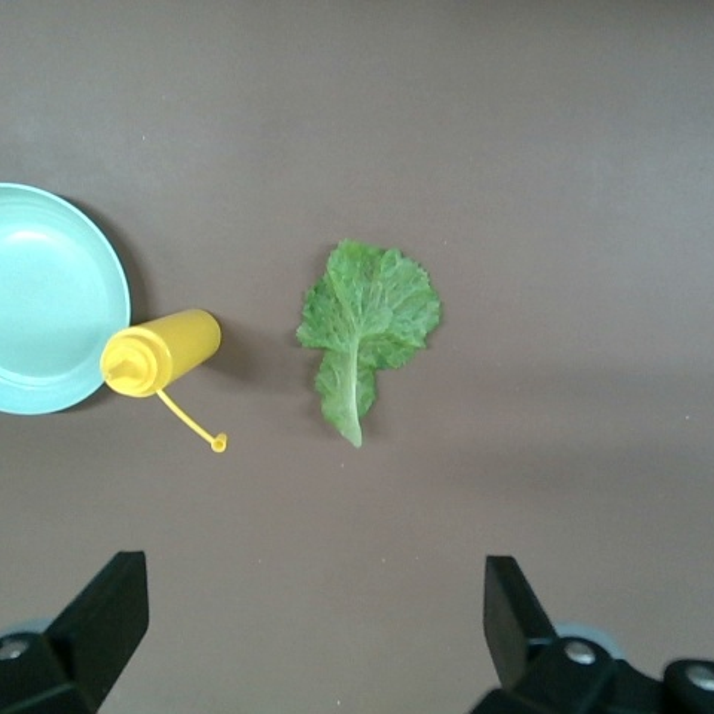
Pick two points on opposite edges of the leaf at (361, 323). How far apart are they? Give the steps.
True size ≈ 13.7 cm
Edges: (318, 391), (405, 257)
Apparent size = √((405 - 318)² + (391 - 257)²) = 160 px
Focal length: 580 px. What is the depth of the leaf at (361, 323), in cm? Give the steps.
Depth = focal length × true size / apparent size = 580 × 13.7 / 160 = 49.7 cm
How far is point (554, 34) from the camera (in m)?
0.464
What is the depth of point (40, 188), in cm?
49.5
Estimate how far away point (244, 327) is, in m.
0.516
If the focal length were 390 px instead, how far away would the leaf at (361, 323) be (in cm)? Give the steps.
Depth = focal length × true size / apparent size = 390 × 13.7 / 160 = 33.4 cm
